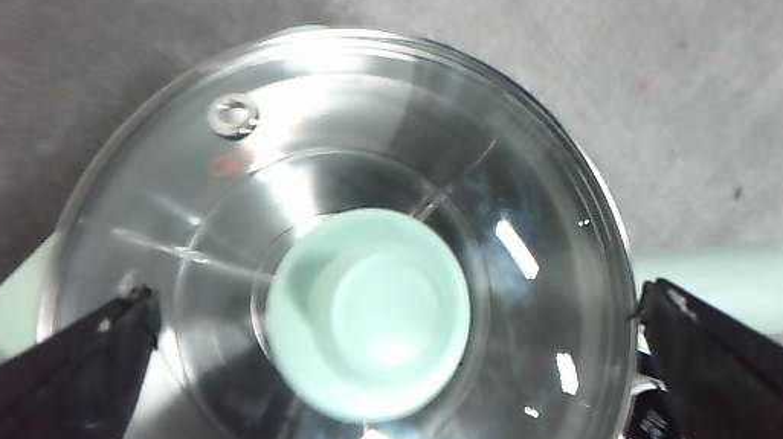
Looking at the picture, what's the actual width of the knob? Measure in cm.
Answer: 4.9
